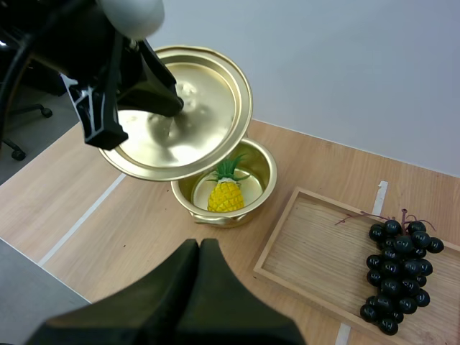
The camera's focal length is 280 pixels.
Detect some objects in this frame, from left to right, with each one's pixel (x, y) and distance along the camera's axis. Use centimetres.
- gold metal pot: [192, 192], 48.9 cm
- yellow toy pineapple: [226, 196], 42.1 cm
- wooden tray: [322, 262], 39.4 cm
- black grape bunch: [401, 269], 33.2 cm

